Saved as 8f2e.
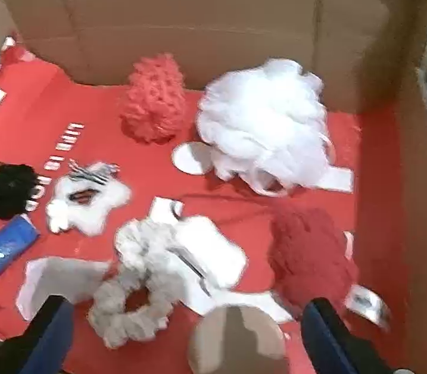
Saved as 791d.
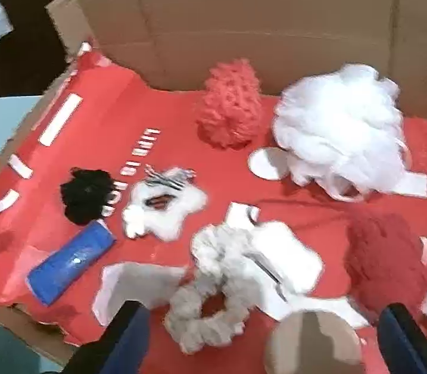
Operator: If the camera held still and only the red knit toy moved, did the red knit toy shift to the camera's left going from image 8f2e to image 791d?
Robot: no
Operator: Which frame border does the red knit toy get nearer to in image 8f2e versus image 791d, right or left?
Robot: left
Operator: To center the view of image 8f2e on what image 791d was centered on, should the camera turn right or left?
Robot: left
